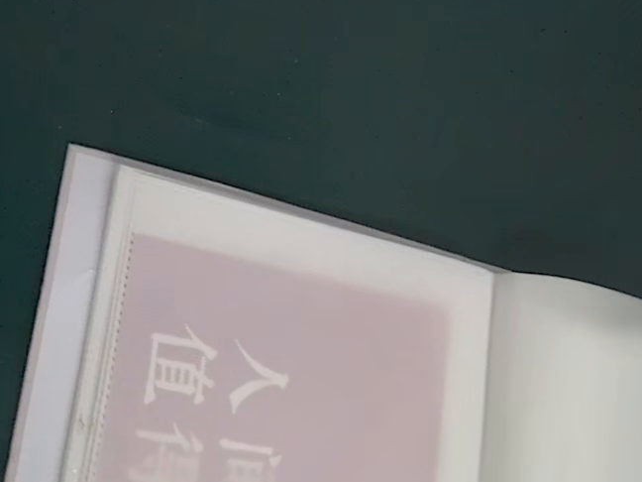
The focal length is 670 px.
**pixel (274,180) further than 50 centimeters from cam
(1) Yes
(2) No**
(2)

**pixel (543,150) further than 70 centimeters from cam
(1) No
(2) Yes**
(1)

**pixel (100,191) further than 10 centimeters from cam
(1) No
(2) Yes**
(2)

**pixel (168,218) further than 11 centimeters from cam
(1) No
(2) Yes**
(2)

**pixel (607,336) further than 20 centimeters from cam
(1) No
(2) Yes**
(2)

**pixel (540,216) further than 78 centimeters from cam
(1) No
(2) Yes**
(1)

